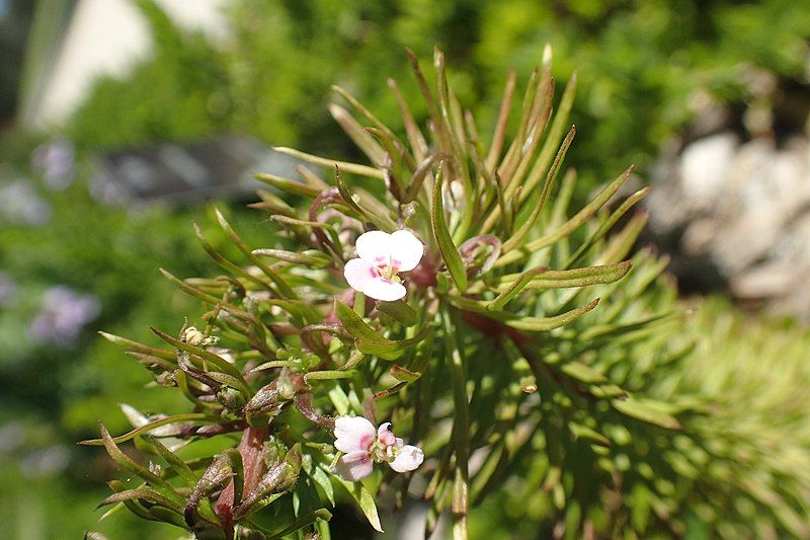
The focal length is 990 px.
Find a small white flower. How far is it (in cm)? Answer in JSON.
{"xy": [371, 449], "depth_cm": 12.4}
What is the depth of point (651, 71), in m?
0.333
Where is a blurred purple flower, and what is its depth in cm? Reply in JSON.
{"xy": [63, 316], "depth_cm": 45.5}
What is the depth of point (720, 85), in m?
0.351
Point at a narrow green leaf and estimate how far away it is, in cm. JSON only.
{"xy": [567, 277], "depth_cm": 13.4}
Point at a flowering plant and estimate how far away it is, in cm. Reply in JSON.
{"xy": [404, 333], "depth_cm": 14.0}
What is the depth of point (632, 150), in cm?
35.3
